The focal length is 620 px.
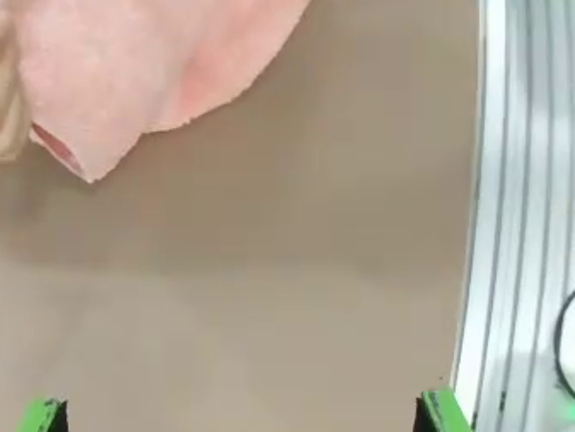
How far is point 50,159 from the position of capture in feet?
2.105

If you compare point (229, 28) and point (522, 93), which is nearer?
point (229, 28)

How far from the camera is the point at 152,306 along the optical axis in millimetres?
592

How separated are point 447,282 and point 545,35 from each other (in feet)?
1.369

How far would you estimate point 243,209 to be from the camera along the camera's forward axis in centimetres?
60.6

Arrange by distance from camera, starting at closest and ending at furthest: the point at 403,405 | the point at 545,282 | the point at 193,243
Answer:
1. the point at 403,405
2. the point at 193,243
3. the point at 545,282

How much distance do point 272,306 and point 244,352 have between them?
0.051 metres

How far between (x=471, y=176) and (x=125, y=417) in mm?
412

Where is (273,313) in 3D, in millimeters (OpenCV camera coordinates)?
(-12, 92, 578)

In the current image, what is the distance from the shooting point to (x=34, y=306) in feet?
1.980

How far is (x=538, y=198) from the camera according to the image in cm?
71.9

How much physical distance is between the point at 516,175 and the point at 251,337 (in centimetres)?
38.8

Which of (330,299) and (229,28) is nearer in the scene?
(330,299)

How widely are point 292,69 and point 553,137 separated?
13.80 inches

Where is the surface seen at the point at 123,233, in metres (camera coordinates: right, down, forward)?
(-0.166, 0.017, 0.613)

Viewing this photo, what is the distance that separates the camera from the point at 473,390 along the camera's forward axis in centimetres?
67.4

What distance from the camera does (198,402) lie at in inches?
22.25

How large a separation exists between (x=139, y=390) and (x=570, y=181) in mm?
561

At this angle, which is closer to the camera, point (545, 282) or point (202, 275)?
point (202, 275)

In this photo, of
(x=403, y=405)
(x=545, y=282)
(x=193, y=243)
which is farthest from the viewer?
(x=545, y=282)

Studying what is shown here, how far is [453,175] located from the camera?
0.591 meters

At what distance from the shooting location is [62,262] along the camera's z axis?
613 millimetres

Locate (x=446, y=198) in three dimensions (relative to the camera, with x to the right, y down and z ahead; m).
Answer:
(0.154, -0.017, 0.586)
